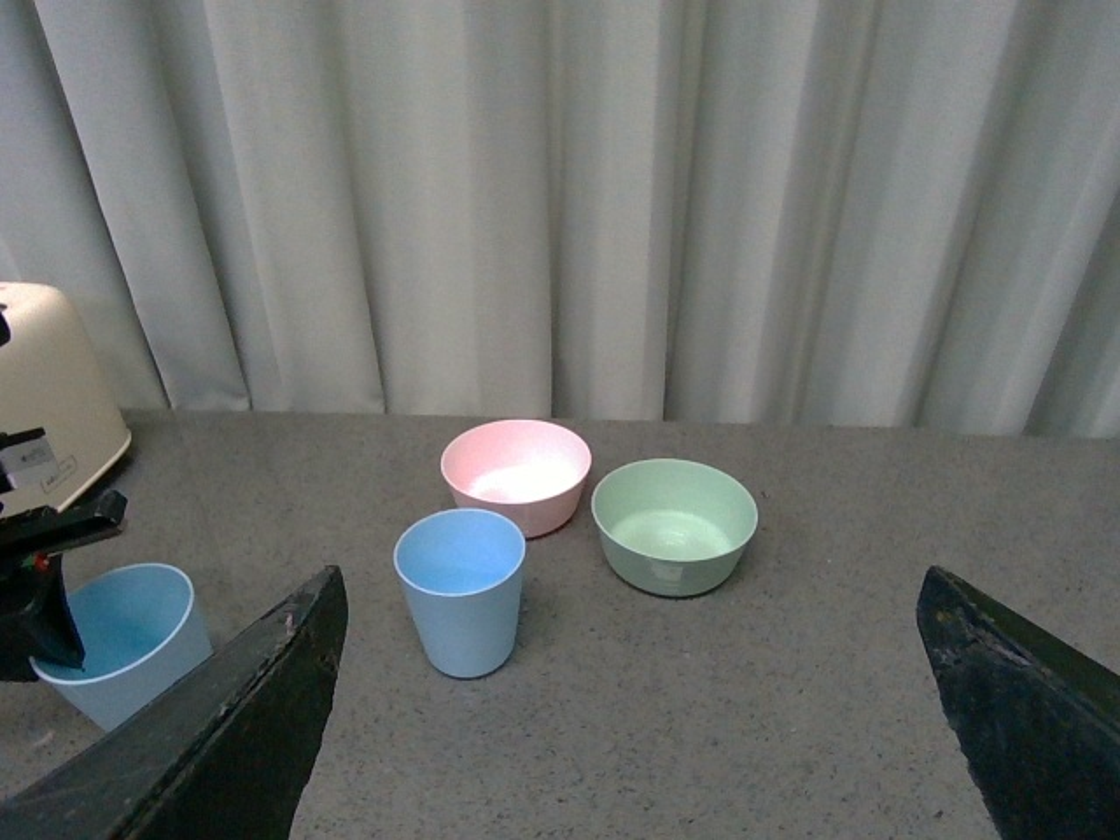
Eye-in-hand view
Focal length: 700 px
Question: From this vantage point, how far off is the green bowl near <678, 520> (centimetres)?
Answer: Roughly 55.1 cm.

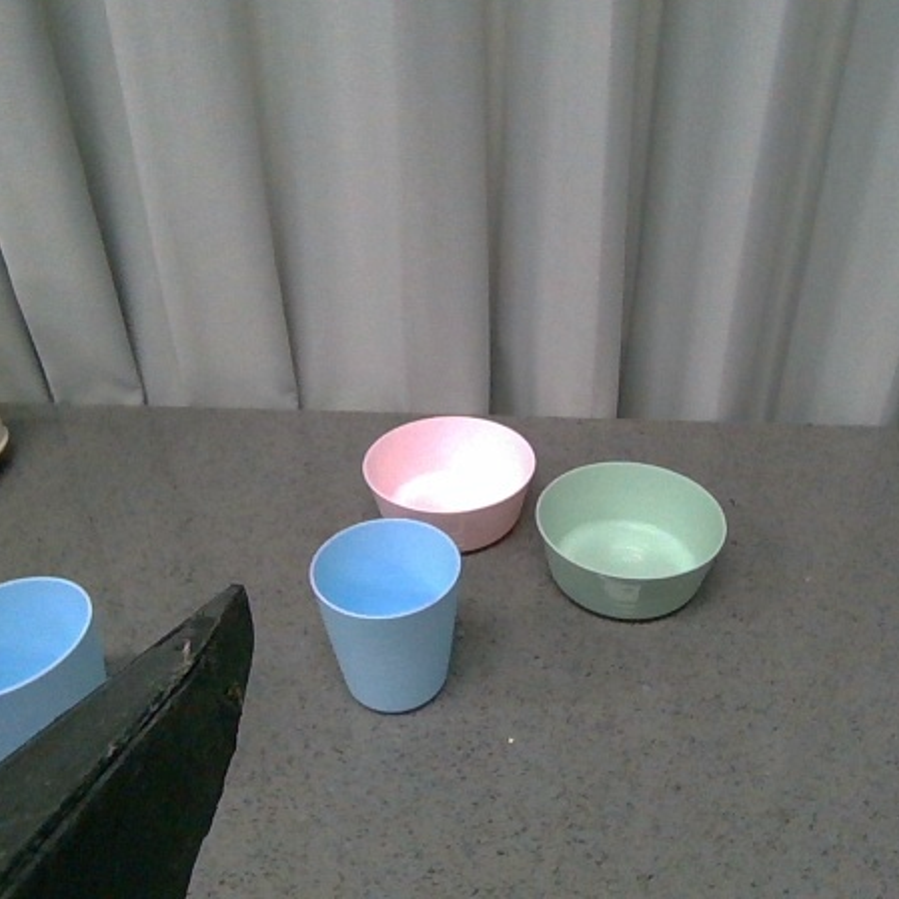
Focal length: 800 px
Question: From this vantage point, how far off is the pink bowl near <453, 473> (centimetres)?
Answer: Roughly 60.9 cm.

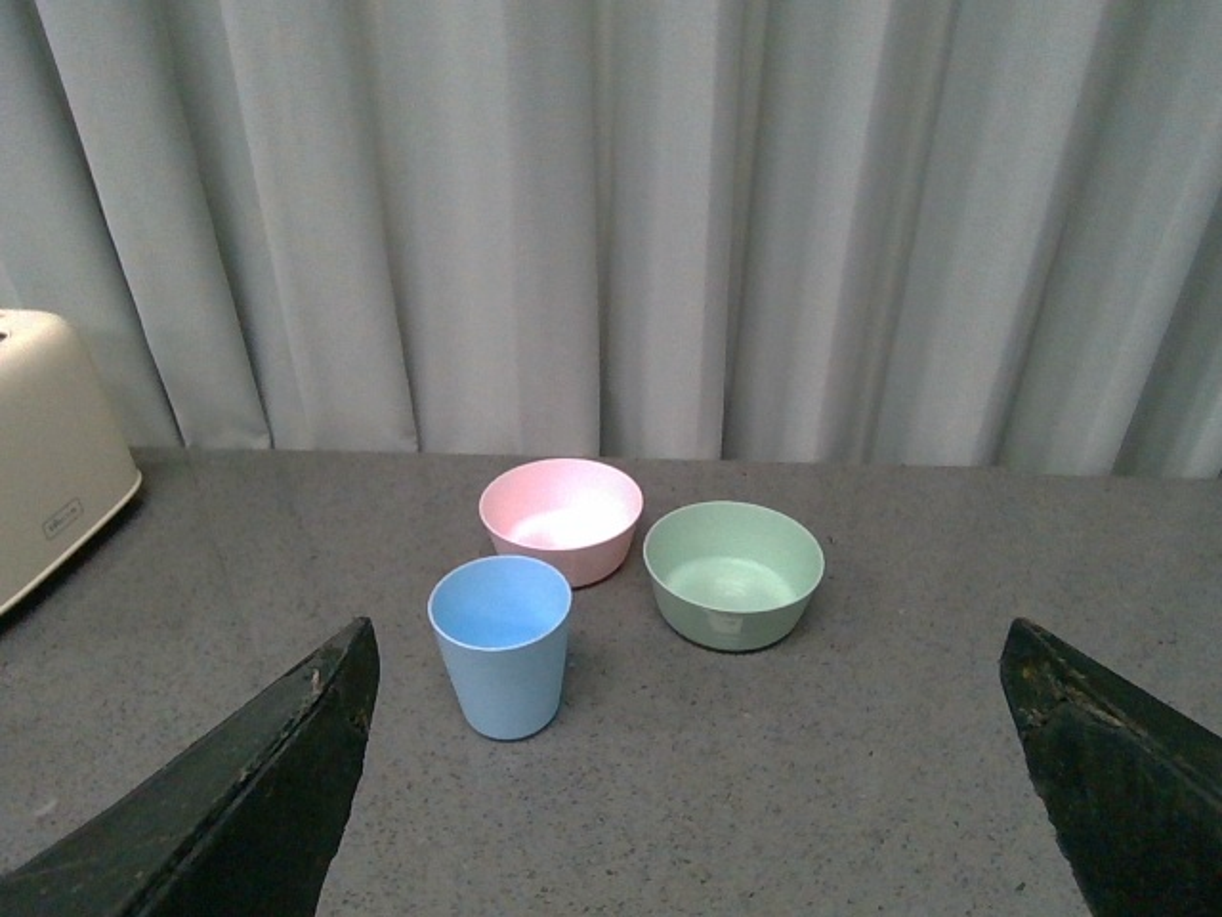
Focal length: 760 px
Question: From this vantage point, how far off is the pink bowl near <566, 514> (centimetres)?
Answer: Roughly 61.0 cm.

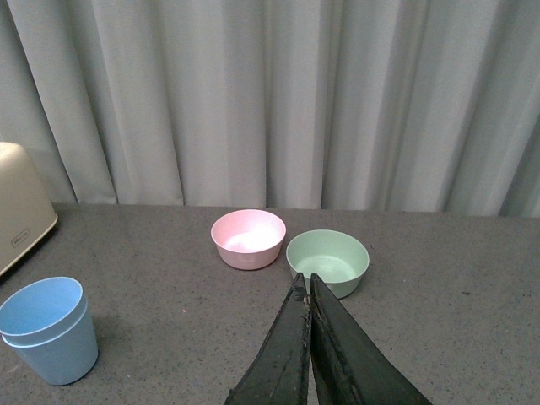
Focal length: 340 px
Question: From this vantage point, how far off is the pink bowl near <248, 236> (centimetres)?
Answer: Roughly 59.0 cm.

